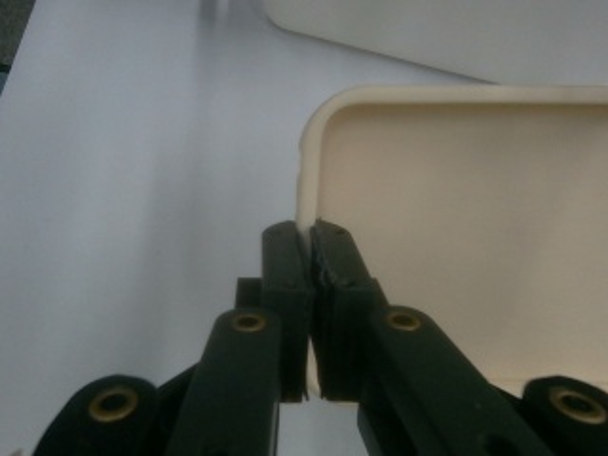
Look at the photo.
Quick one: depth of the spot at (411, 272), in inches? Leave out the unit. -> 4.1
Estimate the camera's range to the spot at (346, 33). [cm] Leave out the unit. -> 26.3
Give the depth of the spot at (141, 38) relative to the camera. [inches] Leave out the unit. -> 8.7
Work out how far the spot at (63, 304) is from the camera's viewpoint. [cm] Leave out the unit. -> 15.7
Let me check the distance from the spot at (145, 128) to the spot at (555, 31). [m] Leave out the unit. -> 0.254
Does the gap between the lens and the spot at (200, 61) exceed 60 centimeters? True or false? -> false
